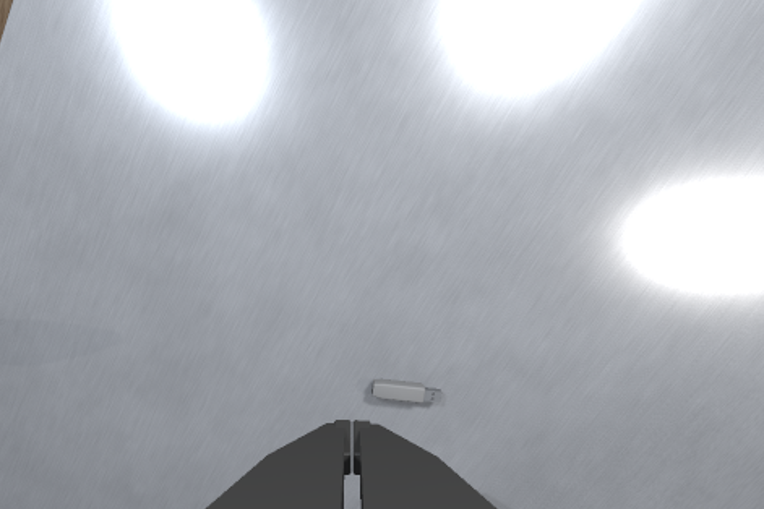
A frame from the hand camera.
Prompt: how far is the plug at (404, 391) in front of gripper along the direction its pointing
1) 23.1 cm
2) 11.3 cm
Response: 2

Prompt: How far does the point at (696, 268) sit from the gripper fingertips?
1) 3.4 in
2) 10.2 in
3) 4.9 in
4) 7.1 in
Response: 2

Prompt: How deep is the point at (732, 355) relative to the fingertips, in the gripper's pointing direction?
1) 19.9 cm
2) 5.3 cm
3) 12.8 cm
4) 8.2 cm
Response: 3

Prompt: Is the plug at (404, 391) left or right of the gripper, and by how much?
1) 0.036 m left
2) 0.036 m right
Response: 2

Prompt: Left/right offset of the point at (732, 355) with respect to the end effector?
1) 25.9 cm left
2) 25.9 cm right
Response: 2

